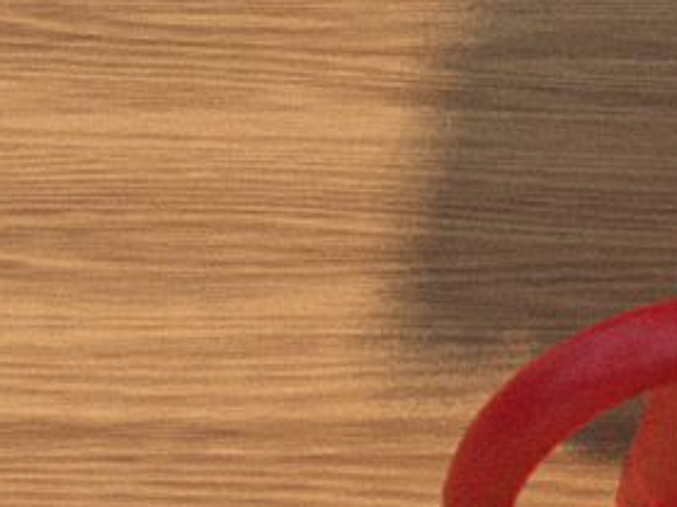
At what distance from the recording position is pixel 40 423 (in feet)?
0.787

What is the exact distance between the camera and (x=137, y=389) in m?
0.243

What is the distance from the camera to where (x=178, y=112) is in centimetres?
28.6

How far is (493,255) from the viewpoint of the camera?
259 millimetres

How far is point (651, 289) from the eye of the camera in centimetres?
25.2

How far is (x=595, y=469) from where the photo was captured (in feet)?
0.748
